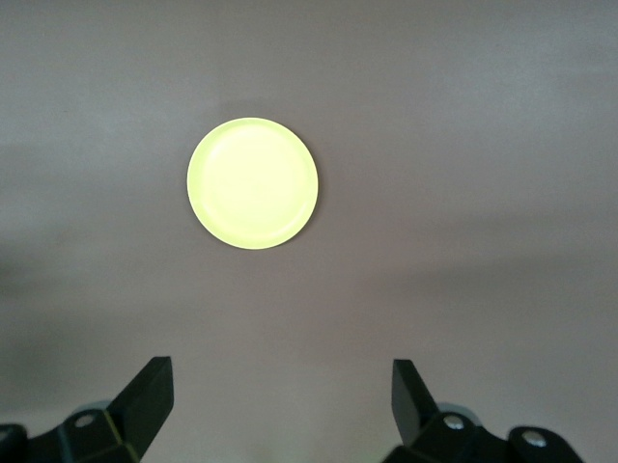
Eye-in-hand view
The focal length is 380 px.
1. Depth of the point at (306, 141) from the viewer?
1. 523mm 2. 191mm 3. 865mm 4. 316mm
1
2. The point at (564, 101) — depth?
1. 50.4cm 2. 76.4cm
1
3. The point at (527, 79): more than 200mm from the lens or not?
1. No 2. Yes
2
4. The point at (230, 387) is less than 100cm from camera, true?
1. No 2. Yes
2
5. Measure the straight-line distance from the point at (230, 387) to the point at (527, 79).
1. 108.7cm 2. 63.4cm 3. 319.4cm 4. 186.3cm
2
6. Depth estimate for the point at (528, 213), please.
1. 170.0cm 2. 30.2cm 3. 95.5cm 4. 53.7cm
4
